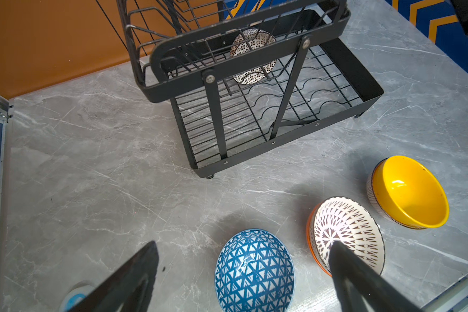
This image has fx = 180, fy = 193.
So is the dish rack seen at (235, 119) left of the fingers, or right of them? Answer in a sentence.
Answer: To reach the dish rack seen at (235, 119), the hand has to go left.
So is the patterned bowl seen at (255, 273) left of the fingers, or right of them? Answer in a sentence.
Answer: To reach the patterned bowl seen at (255, 273), the hand has to go right.
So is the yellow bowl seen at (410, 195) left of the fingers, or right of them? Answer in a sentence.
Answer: To reach the yellow bowl seen at (410, 195), the hand has to go right.
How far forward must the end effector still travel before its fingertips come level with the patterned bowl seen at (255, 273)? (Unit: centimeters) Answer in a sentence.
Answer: The remaining forward travel before the fingers are even with the patterned bowl seen at (255, 273) is 11.6 centimeters.
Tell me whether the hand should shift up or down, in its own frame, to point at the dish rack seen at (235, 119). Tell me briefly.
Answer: It's down in the gripper's frame.
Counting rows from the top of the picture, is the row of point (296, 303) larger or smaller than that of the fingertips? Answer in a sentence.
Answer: The row number is larger for point (296, 303).
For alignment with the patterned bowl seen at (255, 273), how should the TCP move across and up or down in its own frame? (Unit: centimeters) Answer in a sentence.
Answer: The gripper should go 1.6 centimeters to the right and 21.7 centimeters down.
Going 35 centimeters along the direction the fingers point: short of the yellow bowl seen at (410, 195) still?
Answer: no
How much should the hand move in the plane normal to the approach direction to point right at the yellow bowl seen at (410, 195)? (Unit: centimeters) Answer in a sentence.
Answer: The gripper should go 29.8 centimeters to the right and 12.5 centimeters down.
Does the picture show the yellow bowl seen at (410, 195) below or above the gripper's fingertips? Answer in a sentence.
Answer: The yellow bowl seen at (410, 195) appears above the gripper's fingertips in the picture.
